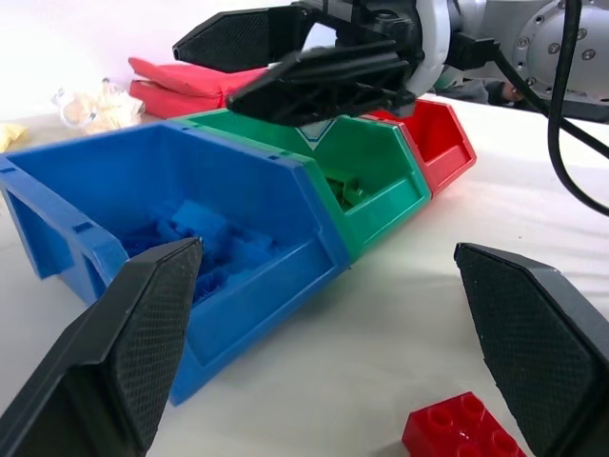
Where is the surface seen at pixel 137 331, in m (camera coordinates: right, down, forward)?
(-0.028, 0.018, 0.064)

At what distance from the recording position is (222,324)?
0.16 meters

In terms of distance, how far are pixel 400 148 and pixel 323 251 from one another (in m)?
0.13

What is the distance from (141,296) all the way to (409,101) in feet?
0.53

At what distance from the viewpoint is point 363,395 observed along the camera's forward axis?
0.583ft

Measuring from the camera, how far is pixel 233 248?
24.3 cm

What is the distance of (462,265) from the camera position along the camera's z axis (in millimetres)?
101

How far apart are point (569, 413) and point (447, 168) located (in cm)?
30.6

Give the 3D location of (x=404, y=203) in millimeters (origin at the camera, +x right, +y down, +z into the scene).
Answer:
(76, -20, 281)

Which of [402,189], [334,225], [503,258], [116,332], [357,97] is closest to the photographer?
[116,332]

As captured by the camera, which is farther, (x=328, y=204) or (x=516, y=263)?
(x=328, y=204)

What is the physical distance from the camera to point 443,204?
1.164 feet

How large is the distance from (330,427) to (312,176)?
0.13 meters

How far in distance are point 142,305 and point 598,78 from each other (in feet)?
0.82

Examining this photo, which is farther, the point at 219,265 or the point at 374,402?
the point at 219,265

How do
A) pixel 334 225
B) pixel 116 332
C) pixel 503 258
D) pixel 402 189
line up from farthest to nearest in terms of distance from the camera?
1. pixel 402 189
2. pixel 334 225
3. pixel 503 258
4. pixel 116 332

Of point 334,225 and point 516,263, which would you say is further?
point 334,225

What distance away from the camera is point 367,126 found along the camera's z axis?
30.9 centimetres

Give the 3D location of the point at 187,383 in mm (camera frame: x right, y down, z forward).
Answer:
(-45, 60, 146)

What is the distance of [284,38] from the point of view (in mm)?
192

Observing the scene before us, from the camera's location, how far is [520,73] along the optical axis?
0.21 meters

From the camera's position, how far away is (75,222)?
0.533 feet
